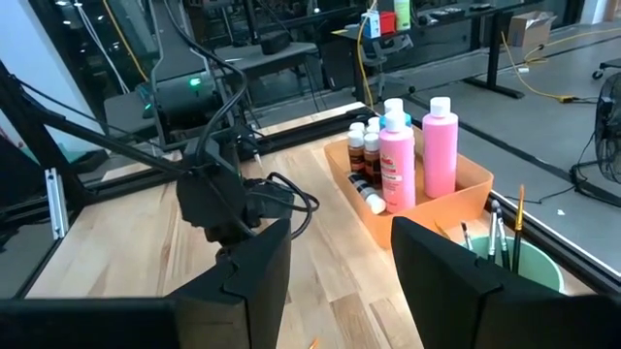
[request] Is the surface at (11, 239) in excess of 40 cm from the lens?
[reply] yes
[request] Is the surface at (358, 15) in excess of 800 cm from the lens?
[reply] no
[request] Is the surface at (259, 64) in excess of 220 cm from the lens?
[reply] no
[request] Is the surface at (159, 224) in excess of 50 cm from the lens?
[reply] yes
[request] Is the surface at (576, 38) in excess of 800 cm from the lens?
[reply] no
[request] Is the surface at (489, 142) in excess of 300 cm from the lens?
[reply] no
